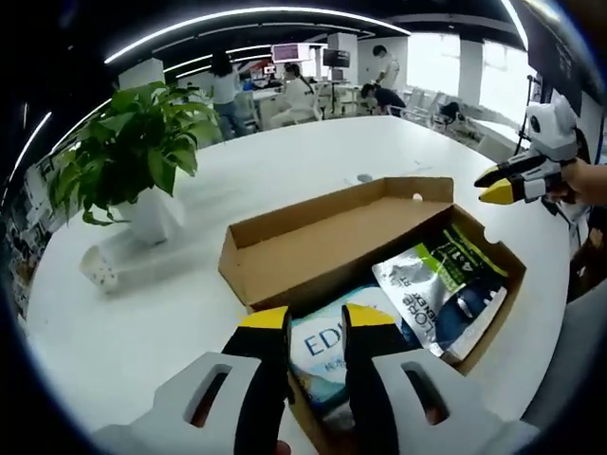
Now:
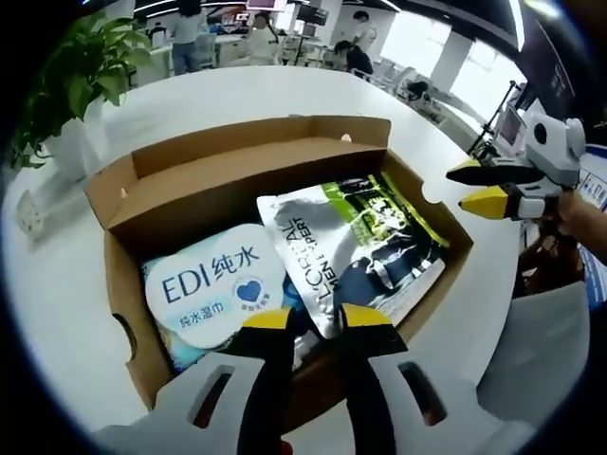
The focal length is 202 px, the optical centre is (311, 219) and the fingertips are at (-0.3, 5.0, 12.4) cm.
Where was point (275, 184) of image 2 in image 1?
[381, 253]
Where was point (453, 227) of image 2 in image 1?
[511, 260]
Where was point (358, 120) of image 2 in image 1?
[425, 181]
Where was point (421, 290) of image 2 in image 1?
[490, 315]
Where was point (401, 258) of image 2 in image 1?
[476, 293]
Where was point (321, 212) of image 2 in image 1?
[418, 270]
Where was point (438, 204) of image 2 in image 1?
[498, 243]
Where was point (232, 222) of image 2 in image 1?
[349, 285]
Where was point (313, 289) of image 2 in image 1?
[422, 327]
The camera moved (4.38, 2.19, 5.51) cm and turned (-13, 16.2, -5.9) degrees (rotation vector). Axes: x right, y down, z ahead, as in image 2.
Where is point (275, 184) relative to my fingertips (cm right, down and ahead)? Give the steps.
Same point in image 1: (381, 253)
Lens distortion: too large to triangulate
Depth ~ 16.3 cm
Right of the camera = (x - centre x) * depth / focal length = (275 - 311) * 16.3 / 202 = -2.9 cm
Down from the camera = (y - centre y) * depth / focal length = (184 - 219) * 16.3 / 202 = -2.8 cm
From the fingertips = (right, down, depth) - fingertips = (-2.9, -2.8, 16.3) - (-0.3, 5.0, 12.4) = (-2.6, -7.8, 3.9) cm
Between the fingers? no
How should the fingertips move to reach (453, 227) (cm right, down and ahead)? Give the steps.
Same point in image 1: (511, 260)
Lens distortion: too large to triangulate
Depth ~ 17.4 cm
Right of the camera ~ 15.0 cm
Down from the camera ~ 0.9 cm
From the fingertips = (right, down, depth) - fingertips = (15.0, 0.9, 17.4) - (-0.3, 5.0, 12.4) = (15.3, -4.1, 5.0) cm
Between the fingers? no
